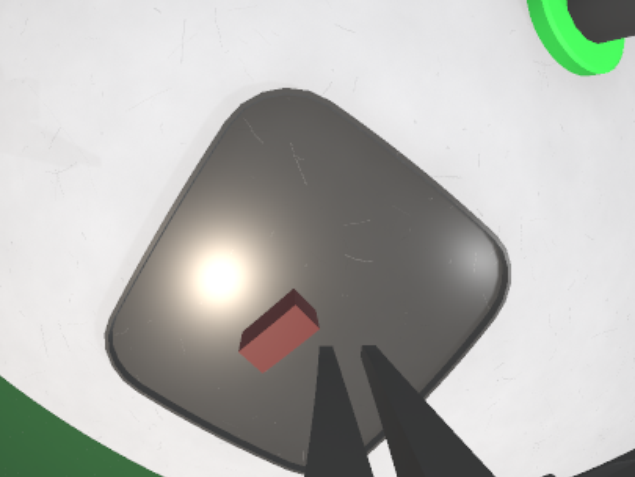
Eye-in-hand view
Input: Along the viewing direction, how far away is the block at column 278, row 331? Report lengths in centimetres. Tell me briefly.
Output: Roughly 20.6 centimeters.
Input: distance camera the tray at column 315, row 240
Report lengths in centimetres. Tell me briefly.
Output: It's about 22.2 centimeters away.
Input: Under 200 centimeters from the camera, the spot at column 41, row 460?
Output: Yes
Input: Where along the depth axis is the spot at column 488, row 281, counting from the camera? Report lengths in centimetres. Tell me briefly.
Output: It's about 24.0 centimeters away.
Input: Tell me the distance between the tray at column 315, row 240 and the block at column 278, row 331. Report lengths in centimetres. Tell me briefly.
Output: ~5.7 centimeters
